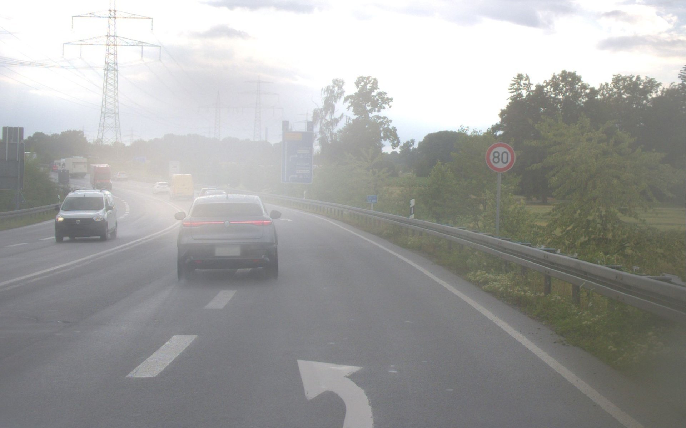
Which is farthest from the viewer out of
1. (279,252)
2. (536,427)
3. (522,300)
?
(279,252)

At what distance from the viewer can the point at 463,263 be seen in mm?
24925

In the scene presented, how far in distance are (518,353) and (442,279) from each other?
9.58 meters

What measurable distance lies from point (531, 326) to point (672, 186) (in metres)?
32.4

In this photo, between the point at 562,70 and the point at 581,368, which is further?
the point at 562,70

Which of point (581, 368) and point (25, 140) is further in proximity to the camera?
point (25, 140)

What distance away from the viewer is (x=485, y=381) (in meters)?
9.89

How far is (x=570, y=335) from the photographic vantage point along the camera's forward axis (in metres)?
12.7

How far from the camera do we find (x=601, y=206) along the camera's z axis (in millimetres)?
43185

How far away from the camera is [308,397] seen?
30.0 feet

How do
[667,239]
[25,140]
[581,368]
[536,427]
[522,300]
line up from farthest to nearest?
[25,140]
[667,239]
[522,300]
[581,368]
[536,427]

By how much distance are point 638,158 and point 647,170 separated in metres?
0.86

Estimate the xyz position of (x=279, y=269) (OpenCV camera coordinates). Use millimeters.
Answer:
(-1012, 979, 20268)

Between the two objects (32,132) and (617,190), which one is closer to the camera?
(617,190)

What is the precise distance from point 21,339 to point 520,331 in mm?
5299

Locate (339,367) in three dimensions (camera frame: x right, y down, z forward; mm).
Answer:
(-10, 1356, 10595)

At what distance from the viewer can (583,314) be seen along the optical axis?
46.3ft

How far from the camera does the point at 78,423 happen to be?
26.2ft

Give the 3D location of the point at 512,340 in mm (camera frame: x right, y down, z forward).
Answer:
(1773, 1341, 12660)

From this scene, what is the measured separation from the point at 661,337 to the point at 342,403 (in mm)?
3406

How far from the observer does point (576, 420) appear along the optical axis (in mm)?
8120

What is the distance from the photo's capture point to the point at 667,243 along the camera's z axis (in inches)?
1672

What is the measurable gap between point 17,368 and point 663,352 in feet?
18.3
